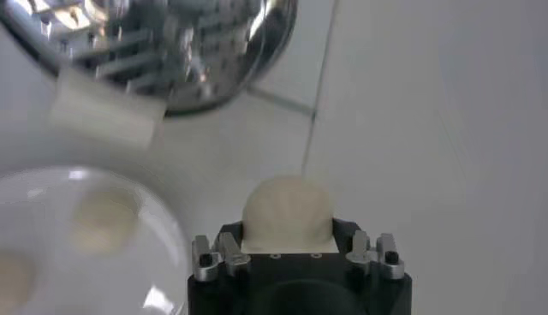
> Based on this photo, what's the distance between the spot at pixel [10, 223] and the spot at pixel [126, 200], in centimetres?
about 12.7 cm
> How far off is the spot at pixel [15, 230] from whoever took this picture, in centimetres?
about 34.4 cm
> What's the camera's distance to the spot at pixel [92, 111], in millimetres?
about 287 mm
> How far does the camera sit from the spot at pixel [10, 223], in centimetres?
about 34.1 cm
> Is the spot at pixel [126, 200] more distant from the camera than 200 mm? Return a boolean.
true
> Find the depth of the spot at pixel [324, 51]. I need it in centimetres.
about 60.7 cm
